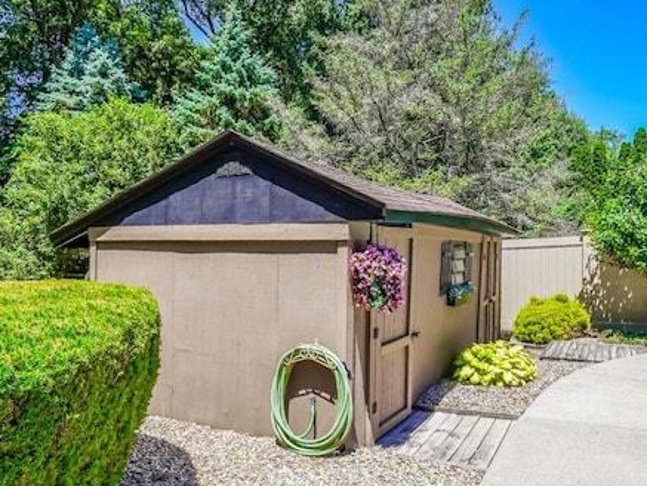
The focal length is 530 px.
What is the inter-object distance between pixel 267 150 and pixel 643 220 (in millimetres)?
7043

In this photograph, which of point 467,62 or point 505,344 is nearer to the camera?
point 505,344

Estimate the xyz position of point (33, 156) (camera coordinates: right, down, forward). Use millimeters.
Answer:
(-5012, -1488, 9351)

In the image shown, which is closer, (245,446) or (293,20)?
(245,446)

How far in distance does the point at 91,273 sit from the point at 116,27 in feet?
50.7

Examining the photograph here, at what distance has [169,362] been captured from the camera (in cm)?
502

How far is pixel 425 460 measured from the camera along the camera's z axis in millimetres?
4061

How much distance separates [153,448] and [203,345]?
0.99 meters

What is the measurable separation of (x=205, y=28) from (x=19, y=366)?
2018 cm

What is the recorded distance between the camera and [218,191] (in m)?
4.76

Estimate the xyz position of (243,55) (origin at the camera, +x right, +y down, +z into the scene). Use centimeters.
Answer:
(-210, -493, 1431)

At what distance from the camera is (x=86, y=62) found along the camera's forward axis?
1435 centimetres

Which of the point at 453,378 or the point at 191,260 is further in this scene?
the point at 453,378

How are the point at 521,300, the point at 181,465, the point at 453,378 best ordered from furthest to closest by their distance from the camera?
the point at 521,300 → the point at 453,378 → the point at 181,465

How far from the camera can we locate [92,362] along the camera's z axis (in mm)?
2362

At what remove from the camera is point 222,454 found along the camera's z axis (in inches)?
162

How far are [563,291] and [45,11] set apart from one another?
696 inches

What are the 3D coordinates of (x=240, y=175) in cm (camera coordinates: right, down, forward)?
(-72, -58, 466)

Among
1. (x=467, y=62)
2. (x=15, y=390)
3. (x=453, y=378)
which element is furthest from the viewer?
(x=467, y=62)

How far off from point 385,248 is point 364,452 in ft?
5.31

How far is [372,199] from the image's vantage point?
12.9 feet

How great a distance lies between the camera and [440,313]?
6.21 metres

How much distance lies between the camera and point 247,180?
15.2 ft
